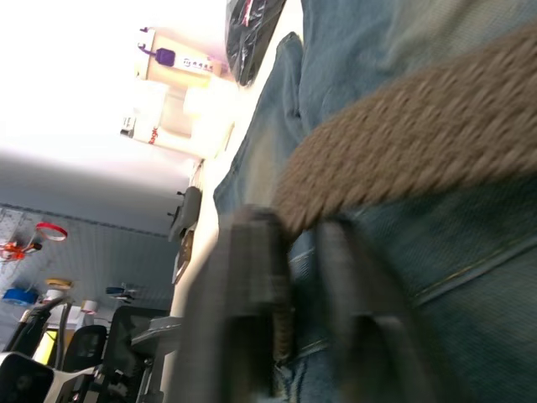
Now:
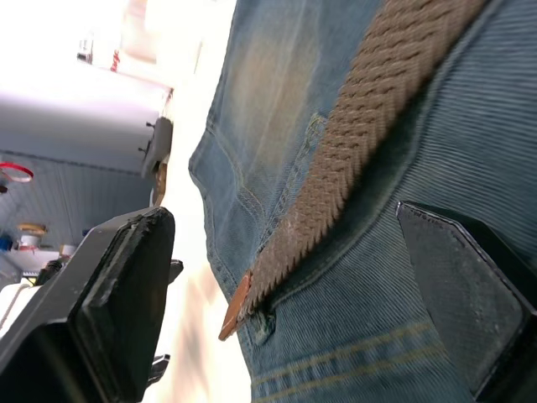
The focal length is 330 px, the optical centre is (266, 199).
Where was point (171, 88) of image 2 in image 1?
[202, 159]
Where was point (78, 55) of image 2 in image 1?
[121, 131]
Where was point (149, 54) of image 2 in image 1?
[185, 130]
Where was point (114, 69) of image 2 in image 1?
[152, 142]
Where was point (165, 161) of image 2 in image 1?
[192, 228]
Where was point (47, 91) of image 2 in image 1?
[90, 159]
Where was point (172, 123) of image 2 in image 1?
[201, 192]
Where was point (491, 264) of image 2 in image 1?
on the gripper
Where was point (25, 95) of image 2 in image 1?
[71, 163]
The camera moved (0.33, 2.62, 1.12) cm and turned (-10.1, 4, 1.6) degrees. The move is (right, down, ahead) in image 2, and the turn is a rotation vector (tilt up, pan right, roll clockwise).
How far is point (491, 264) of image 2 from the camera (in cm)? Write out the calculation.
In image 1: it moves with the camera, so can't triangulate
Depth by eye ≈ 6.2 cm
